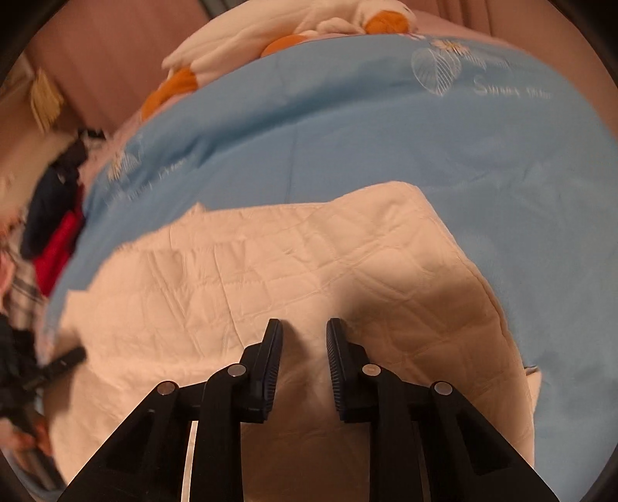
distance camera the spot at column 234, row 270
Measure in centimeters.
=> 13.0
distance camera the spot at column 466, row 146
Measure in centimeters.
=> 16.3
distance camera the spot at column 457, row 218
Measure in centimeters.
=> 13.6
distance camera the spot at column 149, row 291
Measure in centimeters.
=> 12.2
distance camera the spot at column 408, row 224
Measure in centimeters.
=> 12.0
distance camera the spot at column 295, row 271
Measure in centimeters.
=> 12.6
